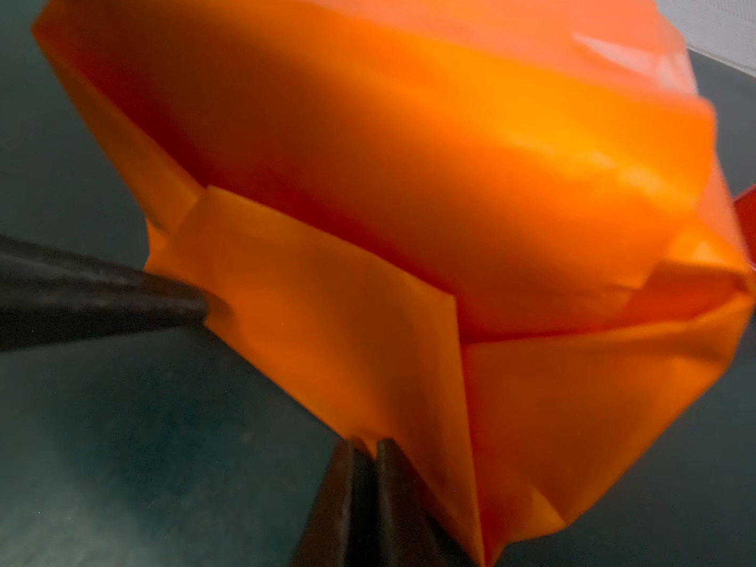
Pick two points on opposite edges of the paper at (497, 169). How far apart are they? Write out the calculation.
Physical span: about 14.4 cm
Edge pixels: (209, 308), (693, 75)
Span in the image = sqrt((693 - 209)^2 + (308 - 75)^2) = 537 px
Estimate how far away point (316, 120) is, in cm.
7.0
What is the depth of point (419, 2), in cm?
8.0
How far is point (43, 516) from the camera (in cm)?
8.4
